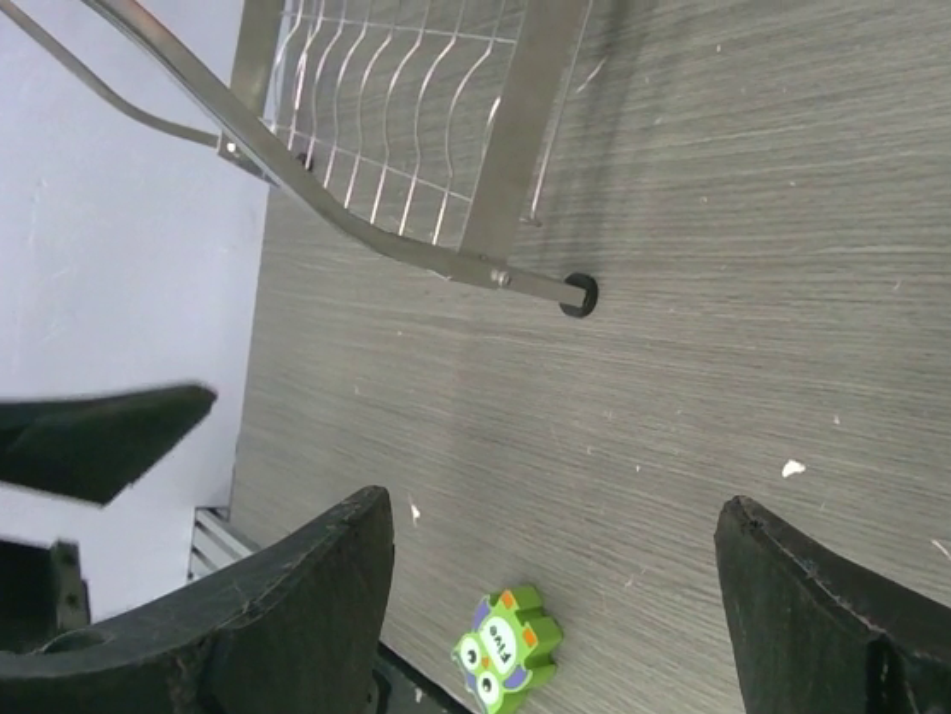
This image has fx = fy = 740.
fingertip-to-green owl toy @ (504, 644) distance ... 10.7 in.
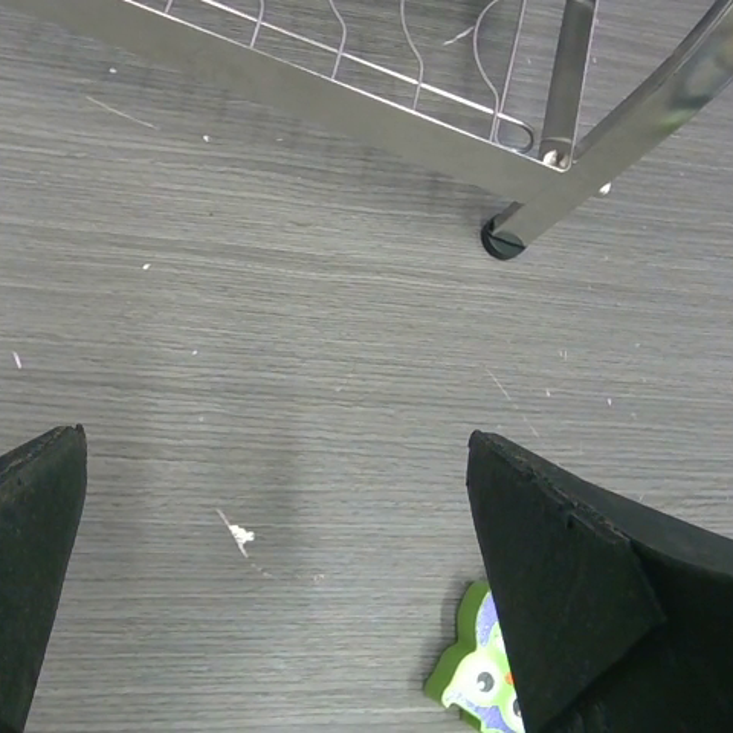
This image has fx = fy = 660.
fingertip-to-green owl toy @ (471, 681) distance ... 7.2 in.
